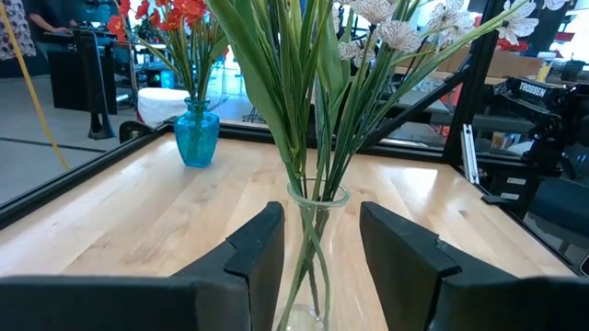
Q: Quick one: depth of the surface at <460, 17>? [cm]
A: 23.1
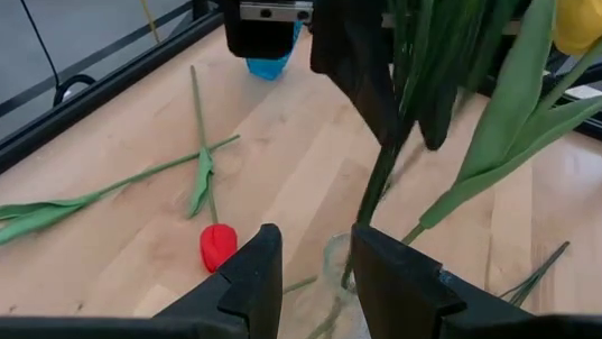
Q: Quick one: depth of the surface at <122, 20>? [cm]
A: 222.3
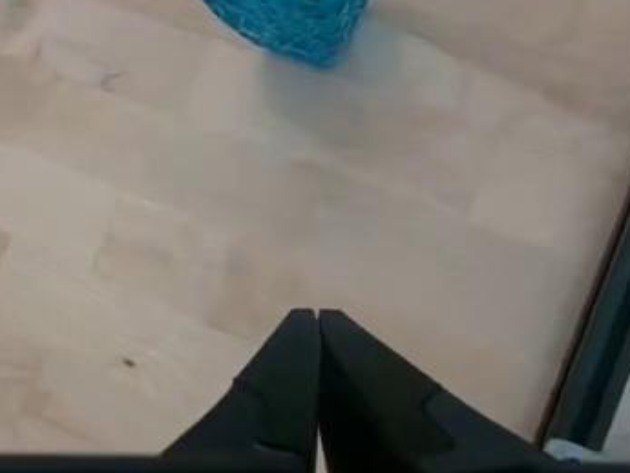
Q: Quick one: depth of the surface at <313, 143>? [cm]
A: 30.5
